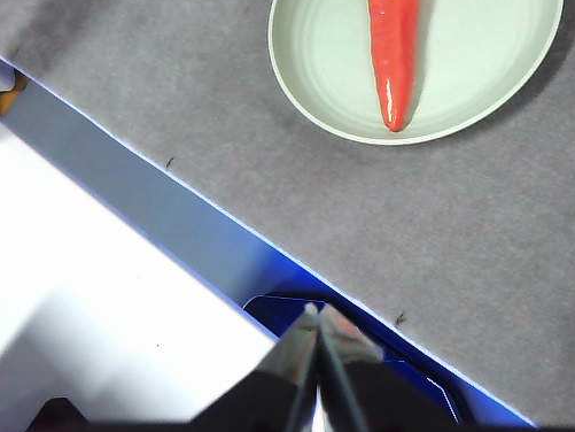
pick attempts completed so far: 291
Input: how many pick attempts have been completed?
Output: 291 pick attempts have been completed so far.
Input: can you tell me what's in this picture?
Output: a pale green dish holding a long red vegetable sits on a grey surface, with a blue-edged strip, a white area and a blurry dark gripper in the lower part of the view.
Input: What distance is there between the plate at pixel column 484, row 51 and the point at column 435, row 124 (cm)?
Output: 6.2 centimetres.
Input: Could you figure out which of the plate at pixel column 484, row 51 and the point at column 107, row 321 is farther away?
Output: The point at column 107, row 321.
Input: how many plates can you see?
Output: there is one plate.
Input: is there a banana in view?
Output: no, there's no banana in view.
